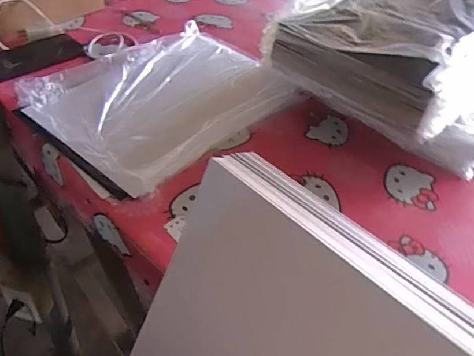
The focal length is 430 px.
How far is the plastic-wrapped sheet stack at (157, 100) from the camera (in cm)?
68.6
